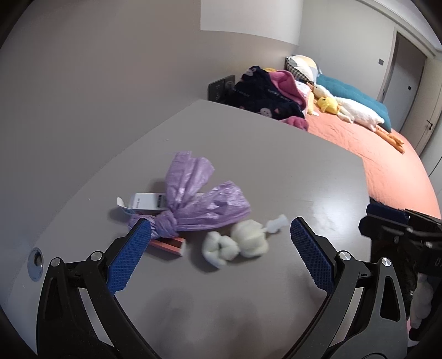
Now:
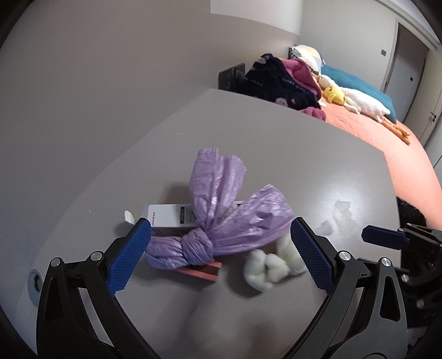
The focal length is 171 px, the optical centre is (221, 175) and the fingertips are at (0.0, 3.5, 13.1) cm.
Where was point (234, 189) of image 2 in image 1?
[199, 182]
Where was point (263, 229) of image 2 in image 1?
[219, 214]
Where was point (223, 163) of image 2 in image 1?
[194, 163]
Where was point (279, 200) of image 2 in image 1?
[235, 193]
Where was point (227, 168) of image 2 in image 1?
[196, 167]
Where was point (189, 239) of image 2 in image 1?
[160, 217]
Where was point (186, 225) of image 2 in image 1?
[161, 209]
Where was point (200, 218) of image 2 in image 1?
[169, 202]
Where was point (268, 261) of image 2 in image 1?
[221, 240]
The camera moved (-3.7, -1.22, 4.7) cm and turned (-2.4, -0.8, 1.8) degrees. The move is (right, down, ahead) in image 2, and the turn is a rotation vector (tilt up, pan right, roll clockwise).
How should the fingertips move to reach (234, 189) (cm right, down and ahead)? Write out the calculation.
Same point in image 1: (199, 182)
Lens distortion: small
With the camera's turn undone = (199, 182) rotated by (2.4, 0.8, -1.8) degrees = (202, 175)
Disparity in x = 202 - 234 = -32 px
Pixels from centre = 202 - 221 = -19 px
Depth = (focal length × move right - pixels from centre × move ahead) / disparity = (171 × (-3.7) - (-19) × 4.7) / (-32) = (-632.7 - (-89.3)) / (-32) = -543.4 / (-32) = 17.0 cm
Right of the camera = (x - centre x) × depth / focal length = (234 - 221) × 17.0 / 171 = 1.3 cm
Down from the camera = (y - centre y) × depth / focal length = (189 - 175) × 17.0 / 171 = 1.4 cm
From the fingertips = (right, down, depth) - fingertips = (1.3, 1.4, 17.0) - (0.0, 3.5, 13.1) = (1.3, -2.1, 3.9) cm
If I closed now, would that point be between the fingertips? no
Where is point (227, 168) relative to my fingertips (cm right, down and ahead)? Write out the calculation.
Same point in image 1: (196, 167)
Lens distortion: small
With the camera's turn undone = (196, 167) rotated by (2.4, 0.8, -1.8) degrees = (198, 161)
Disparity in x = 198 - 227 = -29 px
Pixels from centre = 198 - 221 = -23 px
Depth = (focal length × move right - pixels from centre × move ahead) / disparity = (171 × (-3.7) - (-23) × 4.7) / (-29) = (-632.7 - (-108.1)) / (-29) = -524.6 / (-29) = 18.1 cm
Right of the camera = (x - centre x) × depth / focal length = (227 - 221) × 18.1 / 171 = 0.6 cm
Down from the camera = (y - centre y) × depth / focal length = (168 - 175) × 18.1 / 171 = -0.7 cm
From the fingertips = (right, down, depth) - fingertips = (0.6, -0.7, 18.1) - (0.0, 3.5, 13.1) = (0.6, -4.2, 5.0) cm
If I closed now, would that point be between the fingertips? no
